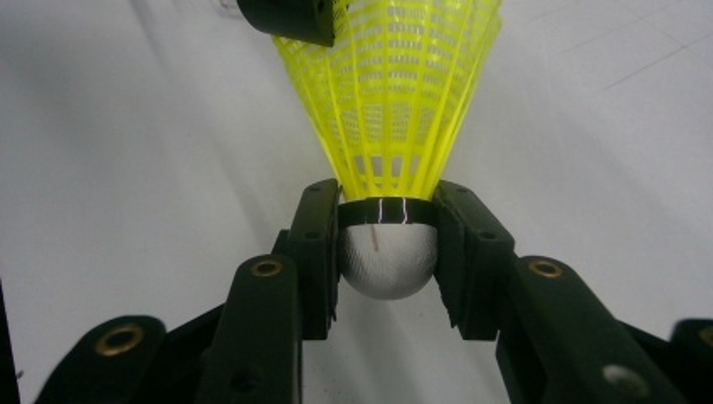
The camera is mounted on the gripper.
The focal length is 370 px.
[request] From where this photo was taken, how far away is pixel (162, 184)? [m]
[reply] 0.146
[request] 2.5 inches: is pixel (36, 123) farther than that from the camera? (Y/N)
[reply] Y
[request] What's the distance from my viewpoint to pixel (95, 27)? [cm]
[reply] 18.7
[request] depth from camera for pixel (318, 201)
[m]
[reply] 0.082
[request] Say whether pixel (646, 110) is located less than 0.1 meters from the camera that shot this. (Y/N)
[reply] N
